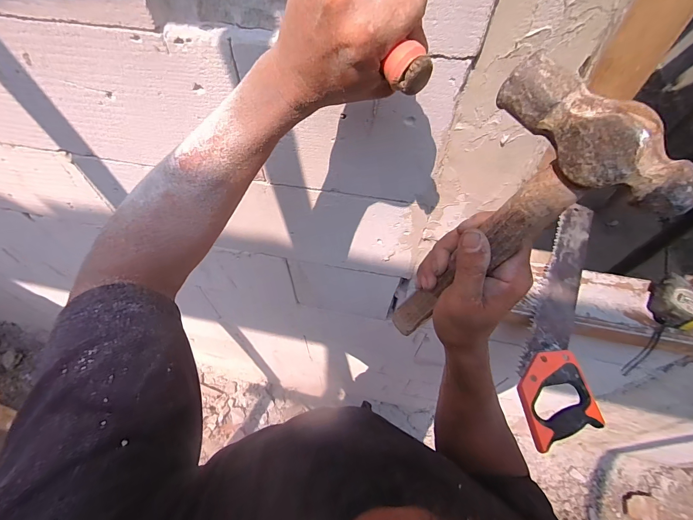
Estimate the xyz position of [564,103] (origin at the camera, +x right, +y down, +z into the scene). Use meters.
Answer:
(0.112, -0.081, 0.171)

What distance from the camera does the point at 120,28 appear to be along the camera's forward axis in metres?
0.355

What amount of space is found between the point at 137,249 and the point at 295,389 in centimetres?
132.9

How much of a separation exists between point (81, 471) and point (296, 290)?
0.592 m

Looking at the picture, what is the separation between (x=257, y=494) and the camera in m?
0.210

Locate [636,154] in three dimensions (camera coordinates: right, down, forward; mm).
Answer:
(136, -50, 155)

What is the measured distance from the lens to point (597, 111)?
0.537 feet

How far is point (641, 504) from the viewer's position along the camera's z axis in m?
1.179

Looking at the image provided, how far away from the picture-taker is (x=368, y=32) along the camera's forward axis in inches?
7.94

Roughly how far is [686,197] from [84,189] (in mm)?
789

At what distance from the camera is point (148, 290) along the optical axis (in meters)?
0.280

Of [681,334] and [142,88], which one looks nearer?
[142,88]

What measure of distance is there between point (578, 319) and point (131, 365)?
703 millimetres

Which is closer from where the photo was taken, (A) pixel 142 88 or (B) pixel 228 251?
(A) pixel 142 88

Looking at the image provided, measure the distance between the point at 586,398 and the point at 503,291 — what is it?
425 millimetres

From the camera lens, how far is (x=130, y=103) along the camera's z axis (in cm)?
43.4

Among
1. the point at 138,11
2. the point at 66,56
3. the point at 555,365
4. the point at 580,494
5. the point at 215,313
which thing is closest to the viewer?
the point at 138,11

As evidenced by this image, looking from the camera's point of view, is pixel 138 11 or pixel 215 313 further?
pixel 215 313

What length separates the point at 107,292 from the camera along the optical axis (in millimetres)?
262

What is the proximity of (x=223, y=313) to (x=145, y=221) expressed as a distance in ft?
2.454

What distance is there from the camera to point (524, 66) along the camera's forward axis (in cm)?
17.7

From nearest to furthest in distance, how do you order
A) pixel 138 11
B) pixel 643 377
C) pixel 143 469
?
1. pixel 143 469
2. pixel 138 11
3. pixel 643 377

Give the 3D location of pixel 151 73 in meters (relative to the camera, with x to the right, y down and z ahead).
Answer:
(-0.230, -0.220, 0.391)
